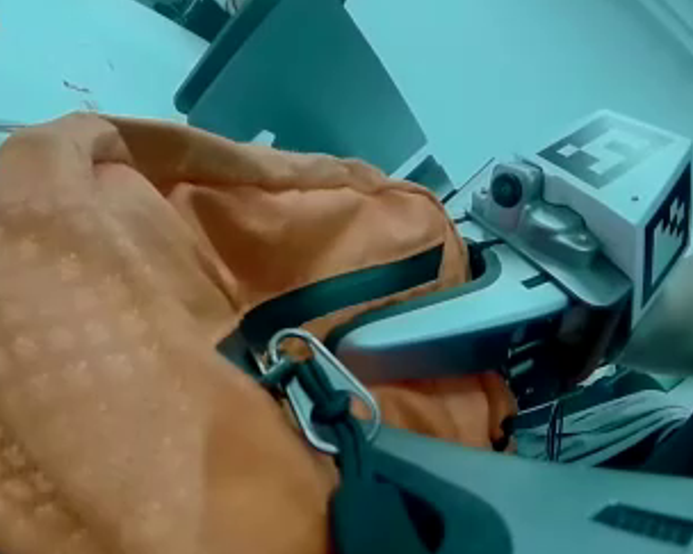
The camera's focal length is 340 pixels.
distance from camera to the point at x=347, y=131? In millimetres, please. No need to be exact. Say it as you would aloud.
six hundred thirty millimetres
Say how far the point at x=504, y=240 is from the point at x=347, y=131. In millimetres, please. No need to be exact. Say it as you would aloud.
five hundred twenty-nine millimetres
How far back from the lens is the point at x=507, y=169? In millimetres, please. No need to be exact. Say it as you would aloud.
one hundred seventy-five millimetres
Need the camera-distance difference: the point at x=261, y=7 minus the point at x=573, y=215. In millimetres, please. No need to be exact. Say it as you would aloud.
one hundred forty-seven millimetres
How far off is the point at x=552, y=78 from whoever took this picture? In millimetres, please. No need to be exact. Say it as you would aloud.
one thousand eight hundred fifteen millimetres
Let me check the distance from the point at x=573, y=215 to the point at x=261, y=7. In millimetres, please. No need to be exact. Say it as you would aloud.
three hundred sixty-three millimetres
Now find how far the point at x=507, y=169 is from the point at x=552, y=78. In millimetres, please. No need to be exact. Say it as you would aloud.
two thousand three hundred twenty millimetres
Compute the depth of the point at x=1, y=30 in camera coordinates. In millimetres, please. No need to be exact. Say it as you would aloud.
one hundred eighty-eight millimetres
